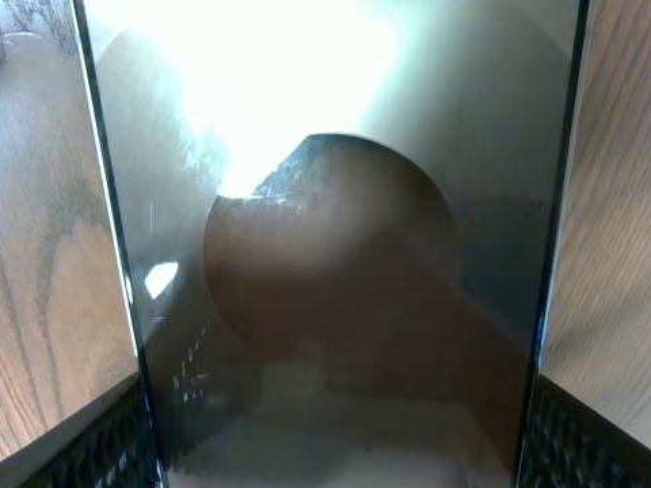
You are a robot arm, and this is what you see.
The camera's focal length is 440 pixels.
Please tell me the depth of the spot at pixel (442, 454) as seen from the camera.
0.087 m
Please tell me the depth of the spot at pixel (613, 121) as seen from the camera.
0.236 m
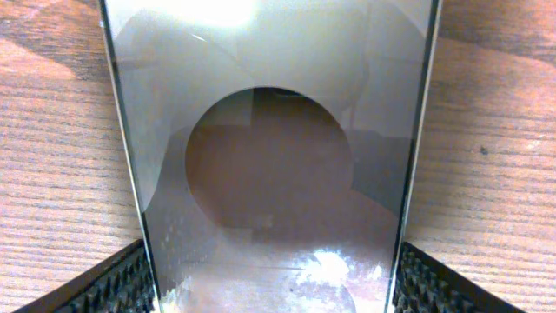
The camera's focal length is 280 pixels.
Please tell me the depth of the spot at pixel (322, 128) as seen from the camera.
0.072 m
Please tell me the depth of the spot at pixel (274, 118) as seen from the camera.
0.072 m
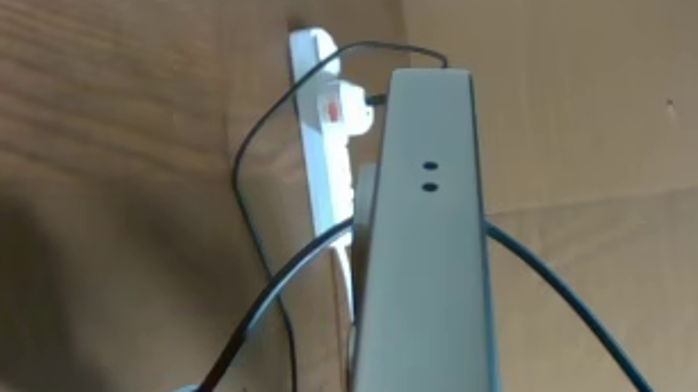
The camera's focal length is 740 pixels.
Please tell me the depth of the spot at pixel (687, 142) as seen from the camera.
0.995 m
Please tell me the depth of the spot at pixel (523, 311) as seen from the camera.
1.069 m
